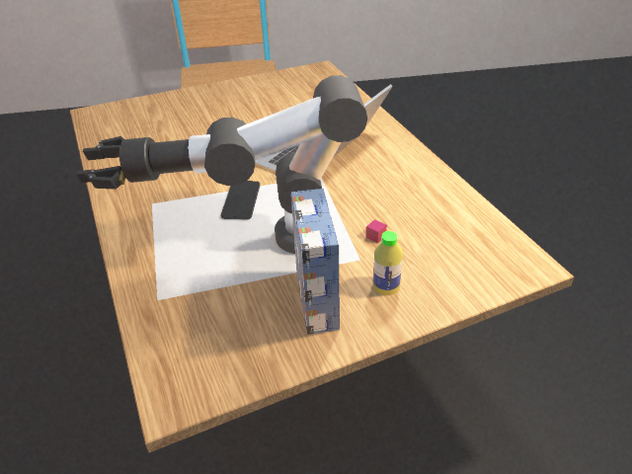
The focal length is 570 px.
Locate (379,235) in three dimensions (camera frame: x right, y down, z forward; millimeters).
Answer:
(144, -3, 1271)

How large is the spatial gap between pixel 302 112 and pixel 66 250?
170.7 centimetres

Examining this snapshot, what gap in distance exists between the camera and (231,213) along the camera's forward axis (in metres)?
1.369

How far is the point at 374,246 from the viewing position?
127.4cm

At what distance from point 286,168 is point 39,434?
1.216 metres

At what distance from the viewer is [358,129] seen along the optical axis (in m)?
1.084

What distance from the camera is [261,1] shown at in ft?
8.401

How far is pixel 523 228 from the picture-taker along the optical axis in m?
2.428

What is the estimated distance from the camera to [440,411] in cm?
175.7

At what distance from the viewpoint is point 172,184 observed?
1488mm

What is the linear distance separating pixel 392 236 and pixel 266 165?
0.550 metres

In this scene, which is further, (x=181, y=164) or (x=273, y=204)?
(x=273, y=204)

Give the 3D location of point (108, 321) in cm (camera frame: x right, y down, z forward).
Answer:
(-75.4, 30.7, 210.0)

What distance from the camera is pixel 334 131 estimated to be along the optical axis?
1.081m

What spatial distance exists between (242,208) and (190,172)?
23.9 cm

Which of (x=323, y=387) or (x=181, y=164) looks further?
(x=323, y=387)

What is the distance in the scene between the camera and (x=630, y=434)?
65.60 inches

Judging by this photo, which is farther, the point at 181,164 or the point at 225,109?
the point at 225,109

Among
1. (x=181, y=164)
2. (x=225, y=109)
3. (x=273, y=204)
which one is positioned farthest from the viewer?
(x=225, y=109)

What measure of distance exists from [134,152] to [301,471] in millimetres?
1040

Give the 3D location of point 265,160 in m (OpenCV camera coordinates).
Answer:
(-0.137, -0.207, 1.541)

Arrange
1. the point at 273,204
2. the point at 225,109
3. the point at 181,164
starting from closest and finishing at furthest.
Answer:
the point at 181,164 → the point at 273,204 → the point at 225,109

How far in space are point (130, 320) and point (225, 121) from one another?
16.90 inches
